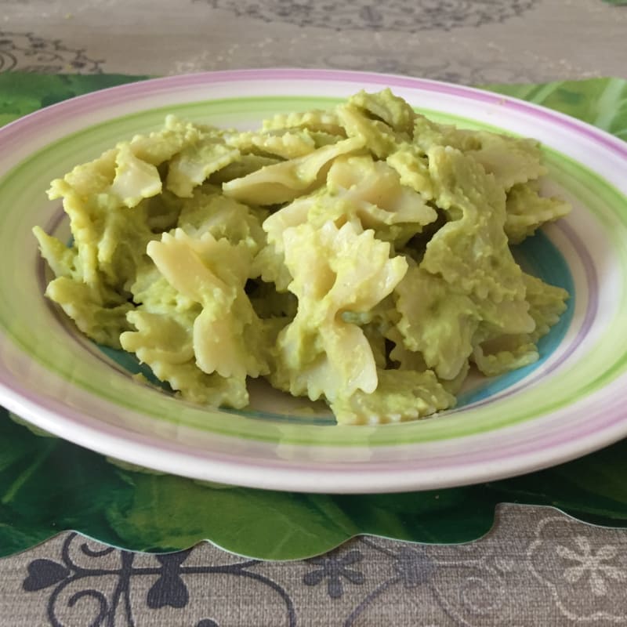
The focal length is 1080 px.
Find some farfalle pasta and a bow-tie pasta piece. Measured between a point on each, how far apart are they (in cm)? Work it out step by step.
Farfalle pasta: pixel (312, 259), depth ≈ 30.1 cm
Bow-tie pasta piece: pixel (324, 303), depth ≈ 29.9 cm
Gap across the image ≈ 1.3 cm
Depth gap = 30.1 − 29.9 = 0.2 cm
Total distance = √(gap across the image² + depth gap²) = √(1.3² + 0.2²) = 1.3 cm
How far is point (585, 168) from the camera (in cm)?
37.4
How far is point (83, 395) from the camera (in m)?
0.274
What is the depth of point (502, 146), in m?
0.367
